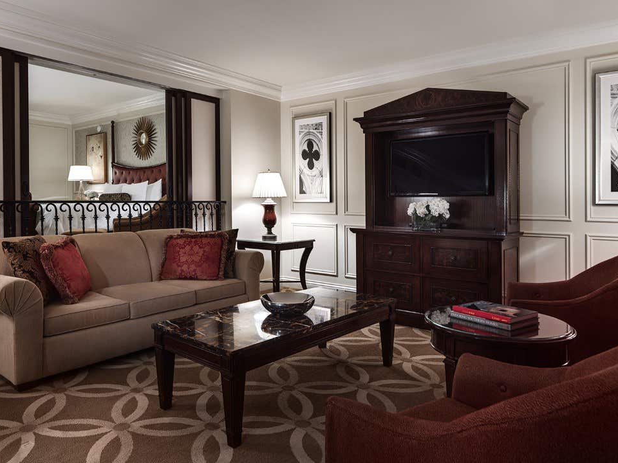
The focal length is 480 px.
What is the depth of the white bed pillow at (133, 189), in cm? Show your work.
Edges: (121, 190), (147, 190)
Real size ≈ 24.1 cm
Size in the image = 147 - 121 = 26 px
Depth = focal length * real size / size in the image = 480 * 24.1 / 26 = 444.9 cm
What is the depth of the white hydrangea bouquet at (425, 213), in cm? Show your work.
Edges: (406, 213), (450, 213)
Real size ≈ 36.5 cm
Size in the image = 450 - 406 = 44 px
Depth = focal length * real size / size in the image = 480 * 36.5 / 44 = 398.2 cm
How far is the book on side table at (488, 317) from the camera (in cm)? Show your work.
Edges: (450, 307), (536, 324)
Real size ≈ 35.7 cm
Size in the image = sqrt((536 - 450)^2 + (324 - 307)^2) = 88 px
Depth = focal length * real size / size in the image = 480 * 35.7 / 88 = 194.7 cm
